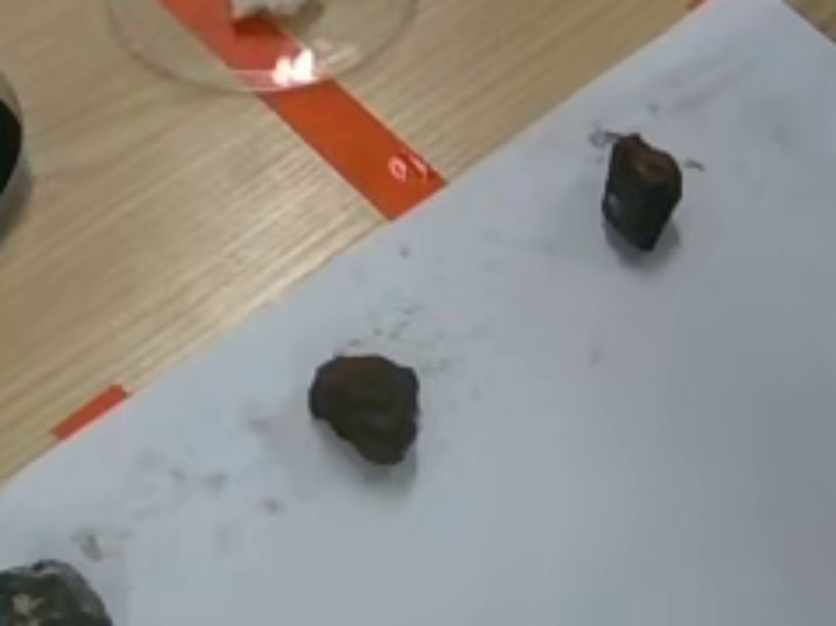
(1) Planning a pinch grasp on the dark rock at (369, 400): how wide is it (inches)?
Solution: 1.0 inches
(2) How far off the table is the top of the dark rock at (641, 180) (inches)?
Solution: 0.8 inches
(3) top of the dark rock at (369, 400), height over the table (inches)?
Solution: 0.6 inches
